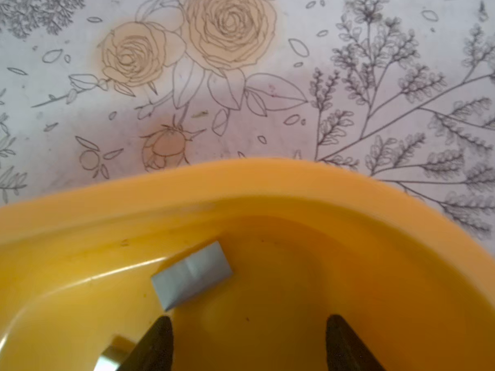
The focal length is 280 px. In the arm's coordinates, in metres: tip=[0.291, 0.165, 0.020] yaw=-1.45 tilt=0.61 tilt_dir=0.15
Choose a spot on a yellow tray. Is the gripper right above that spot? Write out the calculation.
Yellow tray: pixel (7, 359)
Going straight down, the gripper lands at: (247, 326)
Gap right in the image ≈ -0.087 m
Gap up in the image ≈ -0.012 m
Image right, in the arm's axes = (cos(yaw), sin(yaw)) = (cos(-1.45), sin(-1.45)) = (0.121, -0.993)
Image up, in the arm's axes = (-sin(yaw), cos(yaw)) = (0.993, 0.121)
Move = gap right * image right + gap up * image up = -0.087 * (0.121, -0.993) + (-0.012) * (0.993, 0.121) = (-0.022, 0.085) m
New position = tip + move = (0.291, 0.165) + (-0.022, 0.085) = (0.269, 0.250) m
Length of the move = sqrt((-0.022)^2 + 0.085^2) = 0.088 m
Lined up (within 0.02 m)? 0.088 >= 0.02, so no
